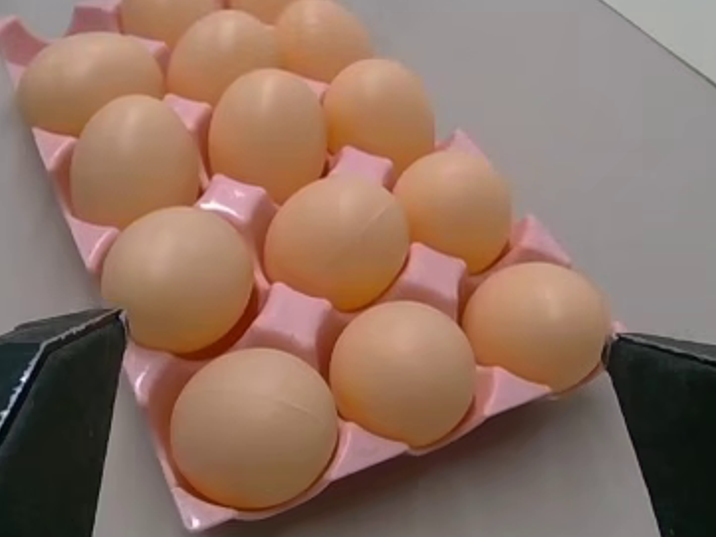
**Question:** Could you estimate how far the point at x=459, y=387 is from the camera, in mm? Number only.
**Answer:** 203

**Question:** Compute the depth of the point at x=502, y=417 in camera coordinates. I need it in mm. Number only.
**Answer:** 243

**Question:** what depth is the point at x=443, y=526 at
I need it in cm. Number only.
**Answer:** 21.1

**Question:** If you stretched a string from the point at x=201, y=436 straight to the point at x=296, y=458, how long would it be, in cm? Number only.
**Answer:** 2.4

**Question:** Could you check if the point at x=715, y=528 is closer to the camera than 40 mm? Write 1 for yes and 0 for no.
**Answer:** 0

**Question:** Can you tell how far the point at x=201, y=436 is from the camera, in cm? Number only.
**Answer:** 18.5

